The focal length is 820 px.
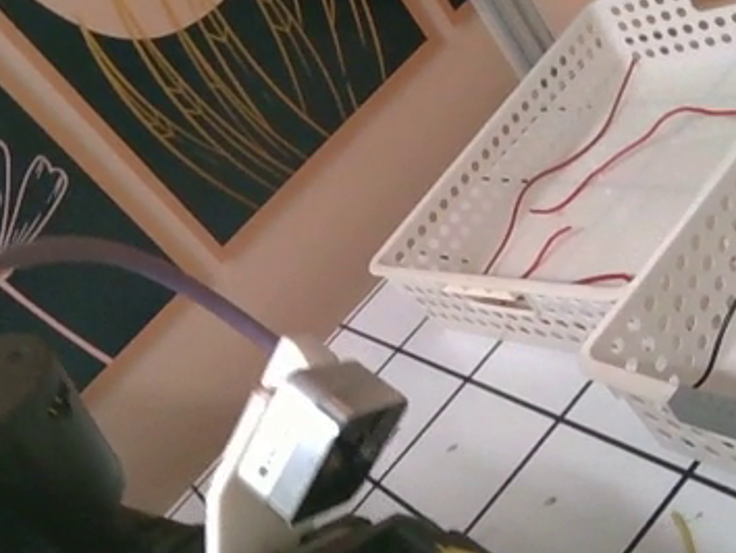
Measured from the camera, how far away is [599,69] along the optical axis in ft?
2.45

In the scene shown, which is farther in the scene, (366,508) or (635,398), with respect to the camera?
(366,508)

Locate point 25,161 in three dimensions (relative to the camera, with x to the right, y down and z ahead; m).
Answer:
(-0.289, -0.097, 0.700)

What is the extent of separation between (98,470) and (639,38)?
2.060ft

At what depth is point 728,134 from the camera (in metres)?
0.61

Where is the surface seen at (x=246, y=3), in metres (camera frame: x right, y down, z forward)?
(-0.112, -0.251, 0.779)

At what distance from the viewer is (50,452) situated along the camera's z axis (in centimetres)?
24.7

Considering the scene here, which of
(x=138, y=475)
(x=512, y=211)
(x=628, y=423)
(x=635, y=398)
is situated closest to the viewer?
(x=635, y=398)

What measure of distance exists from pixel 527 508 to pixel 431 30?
56.3 centimetres

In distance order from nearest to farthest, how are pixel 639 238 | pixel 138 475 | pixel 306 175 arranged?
pixel 639 238
pixel 138 475
pixel 306 175

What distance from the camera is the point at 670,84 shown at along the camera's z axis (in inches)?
28.07

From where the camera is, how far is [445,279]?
1.806ft

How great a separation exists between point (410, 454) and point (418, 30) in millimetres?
482

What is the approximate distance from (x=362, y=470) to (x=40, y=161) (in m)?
0.55

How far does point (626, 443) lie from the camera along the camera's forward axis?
0.46 meters

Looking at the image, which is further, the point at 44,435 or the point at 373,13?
the point at 373,13

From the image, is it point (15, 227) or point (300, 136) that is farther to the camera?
point (300, 136)

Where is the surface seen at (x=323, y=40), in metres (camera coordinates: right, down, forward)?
(-0.044, -0.228, 0.820)

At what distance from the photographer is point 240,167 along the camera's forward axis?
0.79 metres

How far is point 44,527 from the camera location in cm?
24.9

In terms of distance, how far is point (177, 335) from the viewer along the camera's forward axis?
77.7cm

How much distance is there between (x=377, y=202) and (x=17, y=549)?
651 millimetres

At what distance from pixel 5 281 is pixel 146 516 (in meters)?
0.48
